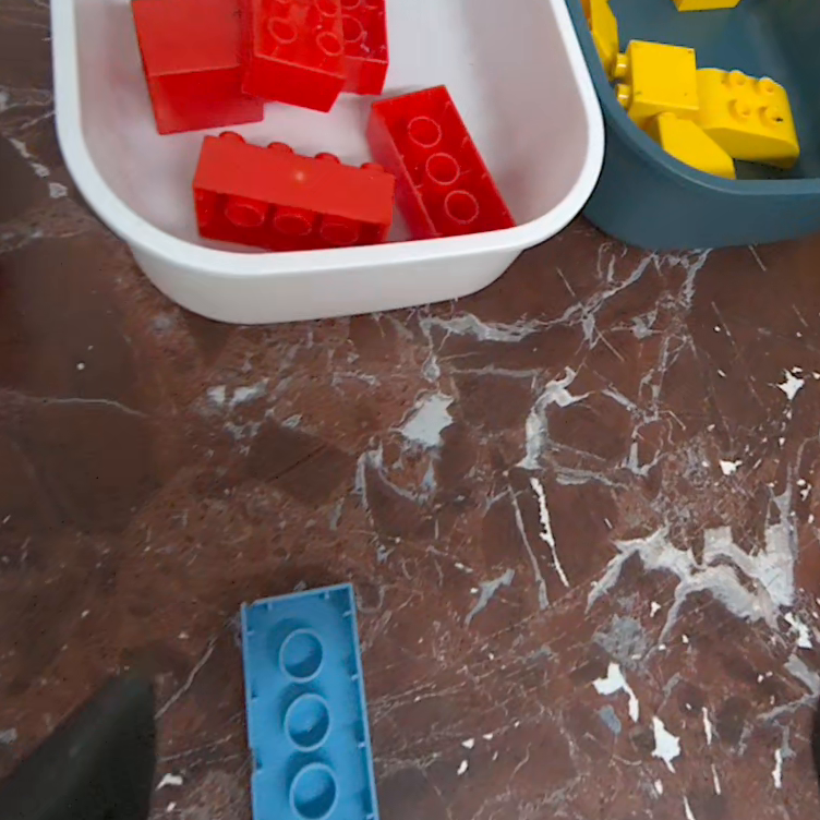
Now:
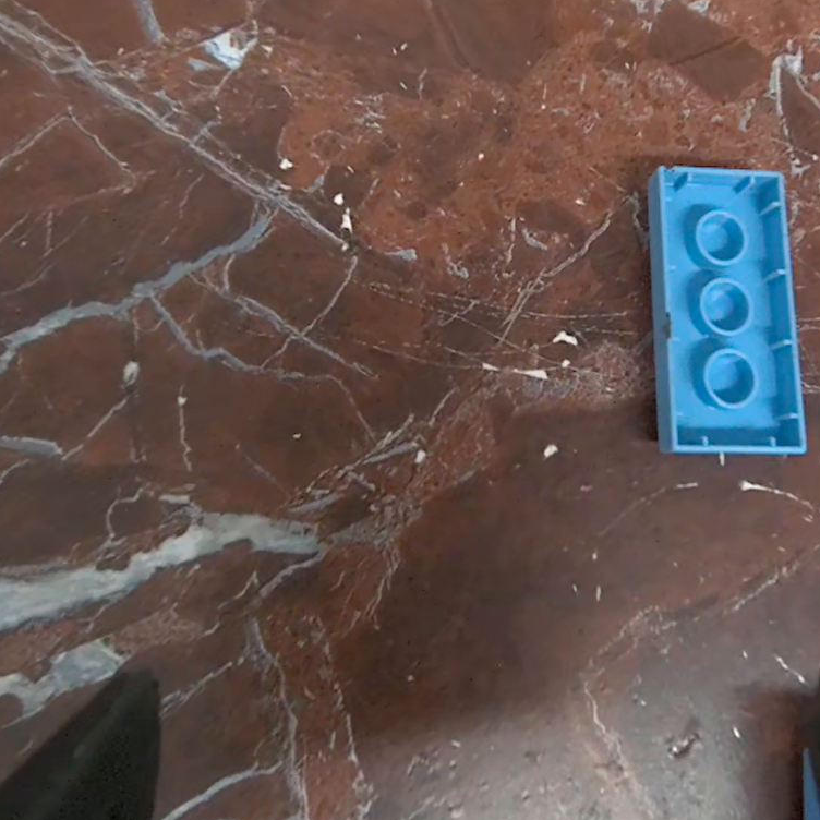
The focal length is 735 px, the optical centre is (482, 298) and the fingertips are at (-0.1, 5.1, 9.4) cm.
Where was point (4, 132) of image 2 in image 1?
out of view
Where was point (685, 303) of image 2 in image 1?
[274, 726]
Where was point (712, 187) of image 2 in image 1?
[293, 605]
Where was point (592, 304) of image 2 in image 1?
[196, 737]
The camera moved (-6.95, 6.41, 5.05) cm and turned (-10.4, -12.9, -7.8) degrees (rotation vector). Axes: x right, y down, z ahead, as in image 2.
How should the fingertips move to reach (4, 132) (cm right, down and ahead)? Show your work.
Match in image 1: out of view, so can't triangulate
Estimated depth ≈ 17.6 cm
Right of the camera ≈ -11.5 cm
Down from the camera ≈ -3.7 cm
From the fingertips = (right, down, depth) - fingertips = (-11.5, -3.7, 17.6) - (-0.1, 5.1, 9.4) = (-11.4, -8.8, 8.2) cm
Would the fingertips close on that exact spot? no
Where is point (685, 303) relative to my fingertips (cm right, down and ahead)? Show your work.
Match in image 1: (274, 726)
Lens distortion: small
With the camera's turn undone = (274, 726) rotated by (10.4, 12.9, 7.8) degrees = (413, 532)
Parallax in x = 413 - 685 = -272 px
Pixels from centre = 413 - 482 = -69 px
Depth = (focal length × move right - pixels from centre × move ahead) / parallax = (735 × (-6.95) - (-69) × 5.05) / (-272) = (-5108.25 - (-348.45)) / (-272) = -4759.8 / (-272) = 17.5 cm
Right of the camera = (x - centre x) × depth / focal length = (685 - 482) × 17.5 / 735 = 4.8 cm
Down from the camera = (y - centre y) × depth / focal length = (303 - 298) × 17.5 / 735 = 0.1 cm
From the fingertips = (right, down, depth) - fingertips = (4.8, 0.1, 17.5) - (-0.1, 5.1, 9.4) = (4.9, -5.0, 8.1) cm
Would the fingertips close on that exact spot? no
